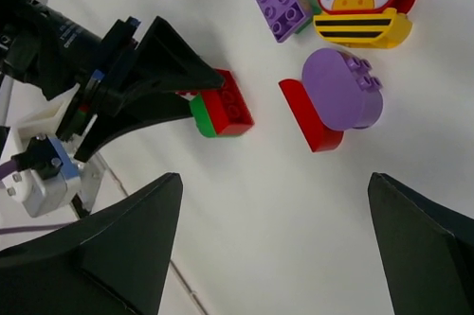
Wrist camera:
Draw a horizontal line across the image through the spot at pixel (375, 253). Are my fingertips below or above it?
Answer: In the image, the fingertips are above the spot at pixel (375, 253).
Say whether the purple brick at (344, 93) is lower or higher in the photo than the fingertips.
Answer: The purple brick at (344, 93) is higher in the photo.
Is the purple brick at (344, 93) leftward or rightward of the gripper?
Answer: The answer is right.
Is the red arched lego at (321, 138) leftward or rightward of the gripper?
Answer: The answer is right.
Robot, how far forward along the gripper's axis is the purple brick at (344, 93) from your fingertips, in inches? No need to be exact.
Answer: About 4 inches.
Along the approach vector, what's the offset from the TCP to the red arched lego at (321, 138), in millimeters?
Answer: Still 93 millimeters.
